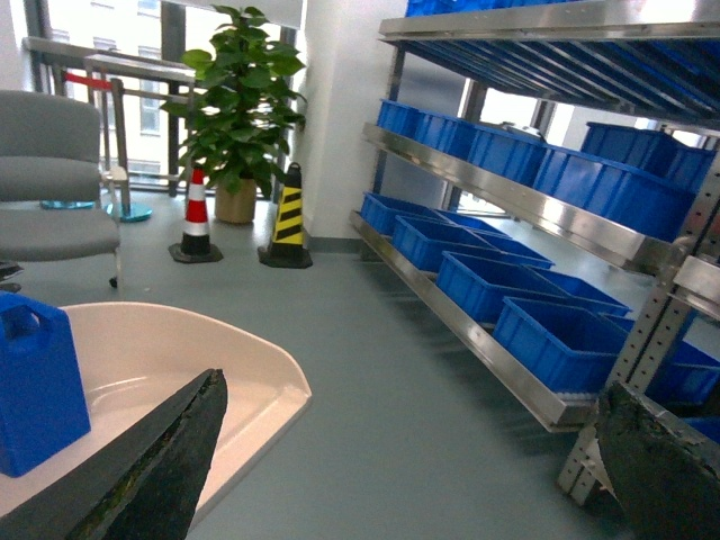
Of pixel [667, 330] and pixel [514, 302], the camera is closer to pixel [667, 330].
distance from pixel [162, 510] to pixel [680, 181] is roughly 1.62 metres
In terms of distance to the camera, between pixel [667, 217] and pixel [160, 491] the larger belongs to pixel [667, 217].
The image puts pixel [680, 181] at a depth of 1.33 metres.
The range from the camera to pixel [162, 510] is 0.08 metres.
From where the picture was taken, pixel [171, 369] is about 0.32 metres away.
